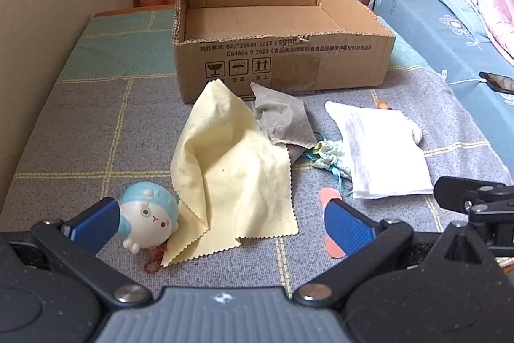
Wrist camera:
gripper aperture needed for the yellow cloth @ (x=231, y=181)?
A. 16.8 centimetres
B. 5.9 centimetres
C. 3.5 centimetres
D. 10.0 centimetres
D. 10.0 centimetres

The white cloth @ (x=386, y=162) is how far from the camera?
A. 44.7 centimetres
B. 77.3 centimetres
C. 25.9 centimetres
C. 25.9 centimetres

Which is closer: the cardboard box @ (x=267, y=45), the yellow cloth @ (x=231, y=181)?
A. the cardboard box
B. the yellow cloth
B. the yellow cloth

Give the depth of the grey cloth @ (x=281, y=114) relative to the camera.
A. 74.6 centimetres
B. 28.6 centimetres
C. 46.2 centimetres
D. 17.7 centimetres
B. 28.6 centimetres

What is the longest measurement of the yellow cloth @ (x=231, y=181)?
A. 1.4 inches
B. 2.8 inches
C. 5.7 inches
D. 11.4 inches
C. 5.7 inches

